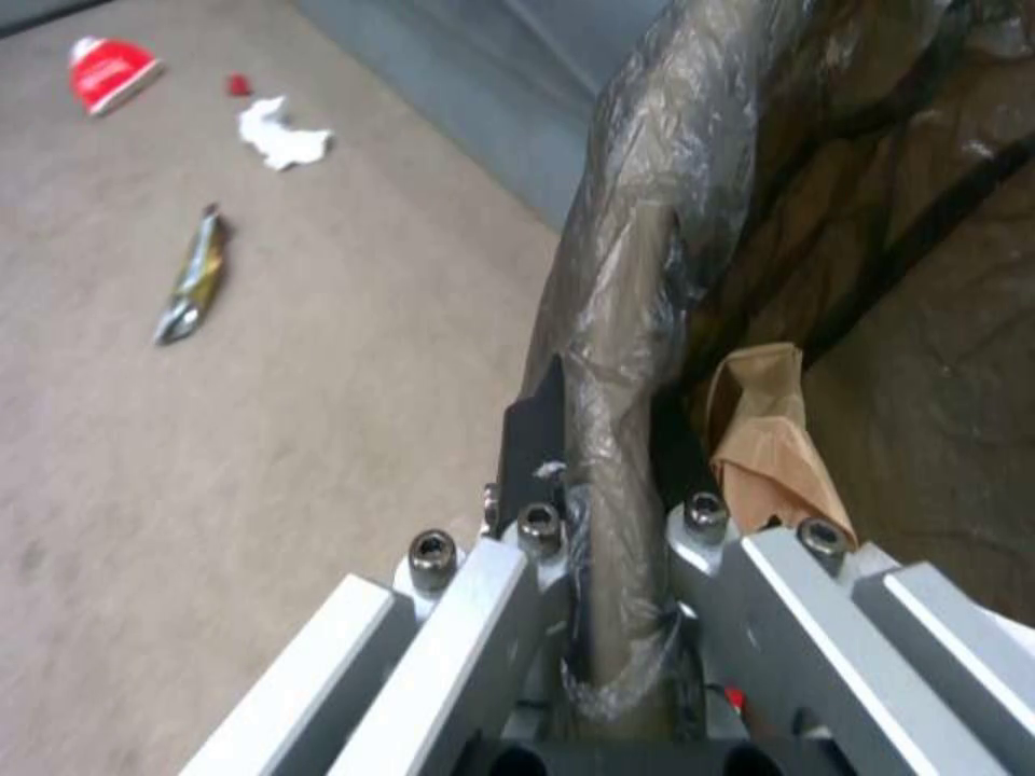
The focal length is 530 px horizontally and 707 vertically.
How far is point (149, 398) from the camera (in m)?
0.66
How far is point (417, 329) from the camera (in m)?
0.71
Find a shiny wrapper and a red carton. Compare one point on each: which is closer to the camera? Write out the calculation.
Shiny wrapper: pixel (196, 277), depth ≈ 74.4 cm
Red carton: pixel (108, 70), depth ≈ 104.5 cm
Comparison: 74.4 < 104.5
Closer to the camera: shiny wrapper
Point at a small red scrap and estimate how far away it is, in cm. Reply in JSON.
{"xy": [239, 84], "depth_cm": 106.9}
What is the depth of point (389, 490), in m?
0.58
